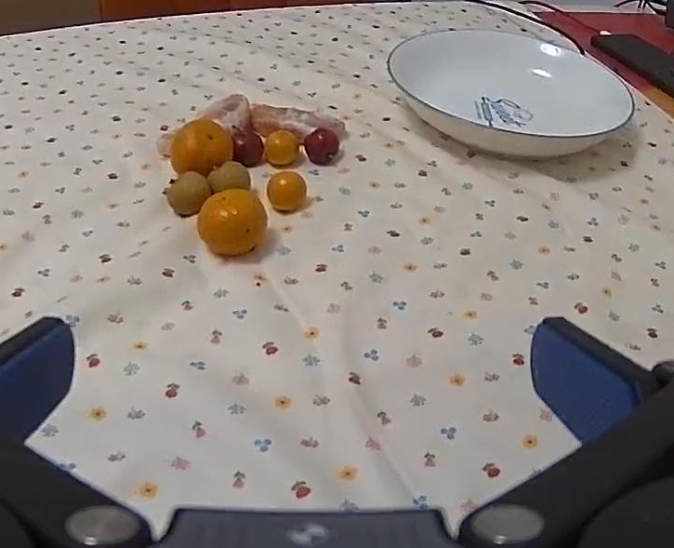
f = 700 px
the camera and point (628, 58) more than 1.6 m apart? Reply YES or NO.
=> NO
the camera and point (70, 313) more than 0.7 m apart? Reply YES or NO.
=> NO
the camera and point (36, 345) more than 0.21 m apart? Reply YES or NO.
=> NO
